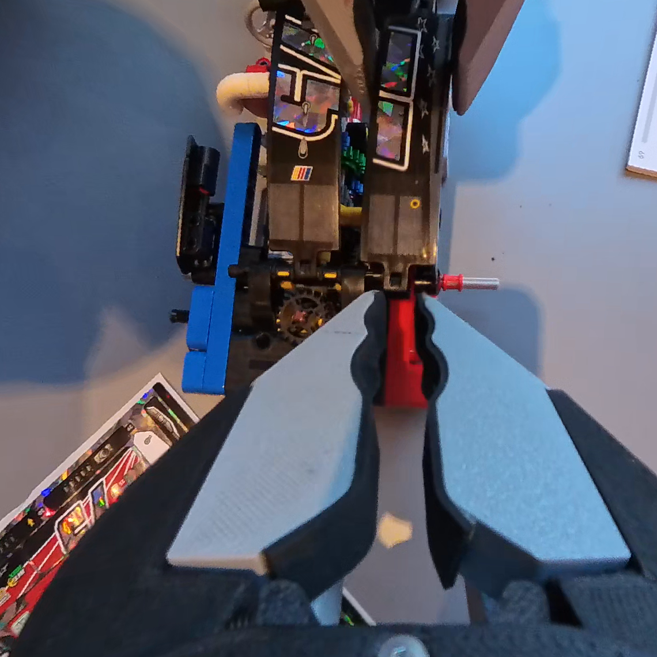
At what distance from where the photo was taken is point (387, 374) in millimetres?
153

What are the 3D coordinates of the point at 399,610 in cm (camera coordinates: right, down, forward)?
(3.0, 11.6, 18.4)

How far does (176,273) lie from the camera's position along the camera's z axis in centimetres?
23.7

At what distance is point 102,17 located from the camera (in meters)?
0.274

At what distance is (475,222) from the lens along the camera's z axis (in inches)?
8.06

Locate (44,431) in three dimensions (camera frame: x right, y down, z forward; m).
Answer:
(-0.128, 0.049, 0.239)

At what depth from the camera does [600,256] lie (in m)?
0.188

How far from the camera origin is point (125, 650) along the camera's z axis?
0.057 metres

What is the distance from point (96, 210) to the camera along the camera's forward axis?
0.833ft

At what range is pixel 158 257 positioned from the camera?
0.791 ft

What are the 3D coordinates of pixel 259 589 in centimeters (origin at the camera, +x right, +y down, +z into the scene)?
(-0.8, 3.4, 6.2)

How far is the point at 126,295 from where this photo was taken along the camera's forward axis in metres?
0.241
